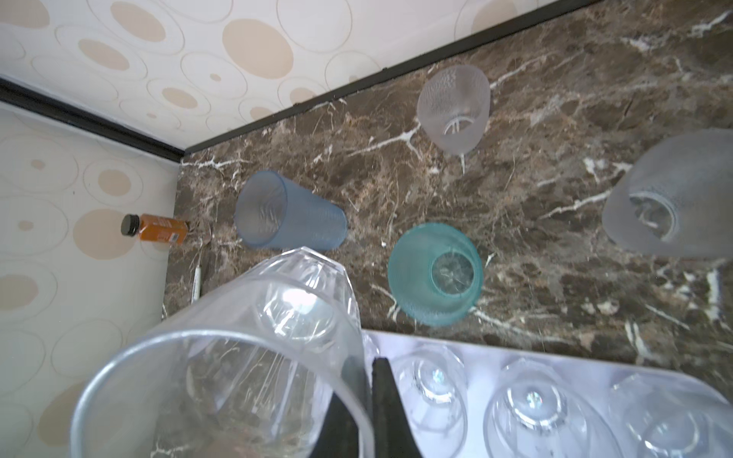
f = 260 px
Input: If a strip of tape covers one side edge of the picture far enough to hide the blue tumbler @ (283, 216) but not the teal tumbler @ (433, 268), which edge is it on: right or left?
Output: left
Input: To widen the gap between the blue tumbler @ (283, 216) and the teal tumbler @ (433, 268) by moving only the blue tumbler @ (283, 216), should it be shoved right or left in the image?
Output: left
